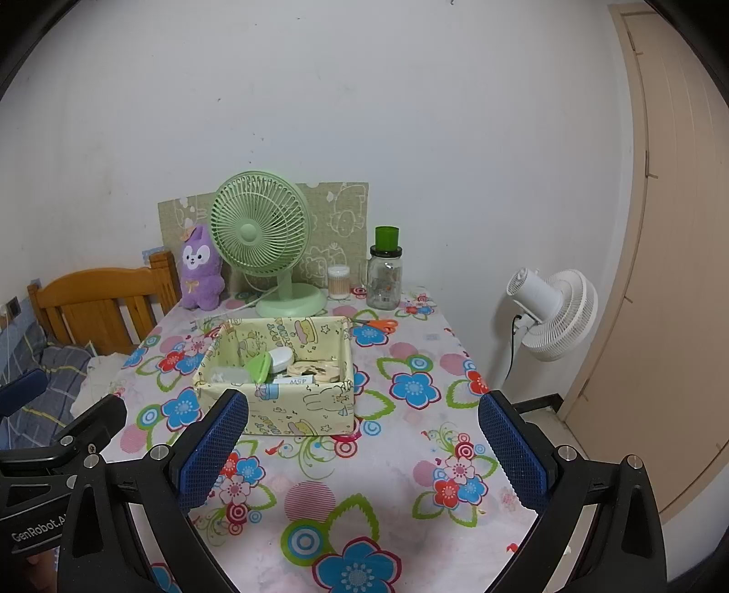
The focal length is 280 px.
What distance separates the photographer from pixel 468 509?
0.25 metres

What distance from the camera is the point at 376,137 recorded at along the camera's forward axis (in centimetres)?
60.5

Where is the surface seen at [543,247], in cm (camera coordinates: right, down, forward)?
(61.0, -21.7, 78.5)

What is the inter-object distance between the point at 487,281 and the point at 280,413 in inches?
29.40

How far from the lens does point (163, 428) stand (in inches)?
12.71

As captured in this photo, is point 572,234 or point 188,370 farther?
point 572,234

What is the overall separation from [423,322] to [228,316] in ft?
1.51

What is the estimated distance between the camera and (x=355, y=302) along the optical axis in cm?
69.3

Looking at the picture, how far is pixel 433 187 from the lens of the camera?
67.8 centimetres

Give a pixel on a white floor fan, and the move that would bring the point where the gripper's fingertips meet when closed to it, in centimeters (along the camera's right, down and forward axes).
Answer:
[556,310], offset (54.4, -4.2, 52.4)

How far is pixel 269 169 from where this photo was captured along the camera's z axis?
61.6 centimetres

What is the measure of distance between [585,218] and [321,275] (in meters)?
0.96

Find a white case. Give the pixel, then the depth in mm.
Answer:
(280, 358), 406 mm

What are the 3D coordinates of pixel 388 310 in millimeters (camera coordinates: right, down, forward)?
(62, -5, 657)

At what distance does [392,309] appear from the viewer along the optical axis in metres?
0.66

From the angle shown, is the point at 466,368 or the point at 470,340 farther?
the point at 470,340

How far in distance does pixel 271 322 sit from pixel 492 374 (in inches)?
36.53

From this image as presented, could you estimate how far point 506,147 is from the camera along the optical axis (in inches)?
24.73

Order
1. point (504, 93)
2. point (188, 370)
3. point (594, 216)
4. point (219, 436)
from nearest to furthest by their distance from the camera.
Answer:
point (219, 436)
point (188, 370)
point (504, 93)
point (594, 216)

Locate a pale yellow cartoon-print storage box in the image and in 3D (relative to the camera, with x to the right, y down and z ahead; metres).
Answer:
[296,411], at (-0.077, 0.116, 0.310)
